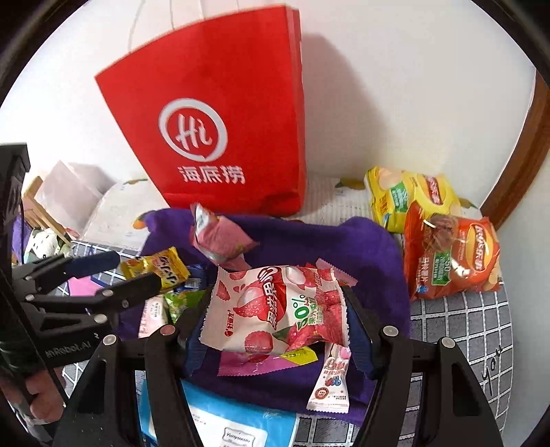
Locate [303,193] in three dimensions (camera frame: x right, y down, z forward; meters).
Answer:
(0.034, -0.059, 0.296)

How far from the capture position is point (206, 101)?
0.163m

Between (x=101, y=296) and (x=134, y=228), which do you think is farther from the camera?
(x=134, y=228)

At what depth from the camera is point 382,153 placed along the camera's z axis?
12.26 inches

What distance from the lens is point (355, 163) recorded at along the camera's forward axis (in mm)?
338

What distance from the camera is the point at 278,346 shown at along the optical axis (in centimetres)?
9.6

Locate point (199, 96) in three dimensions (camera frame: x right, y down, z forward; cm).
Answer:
(-7.5, -13.0, 15.8)

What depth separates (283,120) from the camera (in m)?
0.178

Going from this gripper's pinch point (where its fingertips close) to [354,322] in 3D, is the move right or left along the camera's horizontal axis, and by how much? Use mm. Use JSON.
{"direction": "right", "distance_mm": 32}

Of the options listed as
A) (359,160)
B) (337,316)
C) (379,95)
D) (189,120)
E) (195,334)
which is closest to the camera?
(195,334)

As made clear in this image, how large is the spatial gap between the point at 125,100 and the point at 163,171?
11.9cm

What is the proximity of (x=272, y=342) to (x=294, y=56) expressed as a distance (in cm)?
21.3

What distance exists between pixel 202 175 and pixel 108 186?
17.09 inches

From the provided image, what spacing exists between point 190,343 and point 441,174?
1.500 feet

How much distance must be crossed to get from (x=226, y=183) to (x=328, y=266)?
162 mm

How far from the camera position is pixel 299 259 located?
10.15 inches

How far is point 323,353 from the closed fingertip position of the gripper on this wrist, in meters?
0.111

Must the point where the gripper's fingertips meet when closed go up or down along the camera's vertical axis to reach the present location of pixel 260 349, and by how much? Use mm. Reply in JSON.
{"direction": "down", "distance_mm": 20}

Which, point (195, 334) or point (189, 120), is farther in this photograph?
point (189, 120)

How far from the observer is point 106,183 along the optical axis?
0.440 meters

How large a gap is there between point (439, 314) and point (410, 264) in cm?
8.7

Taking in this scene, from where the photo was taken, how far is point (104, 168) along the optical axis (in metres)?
0.400

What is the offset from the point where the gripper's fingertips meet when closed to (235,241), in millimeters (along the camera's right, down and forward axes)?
(-49, -28, 101)

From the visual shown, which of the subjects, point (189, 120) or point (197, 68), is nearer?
point (197, 68)

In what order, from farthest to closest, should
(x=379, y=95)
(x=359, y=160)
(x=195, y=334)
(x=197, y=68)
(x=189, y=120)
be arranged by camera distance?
(x=359, y=160)
(x=379, y=95)
(x=189, y=120)
(x=197, y=68)
(x=195, y=334)

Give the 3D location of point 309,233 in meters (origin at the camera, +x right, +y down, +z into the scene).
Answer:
(0.037, -0.002, 0.259)

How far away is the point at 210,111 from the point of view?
0.172m
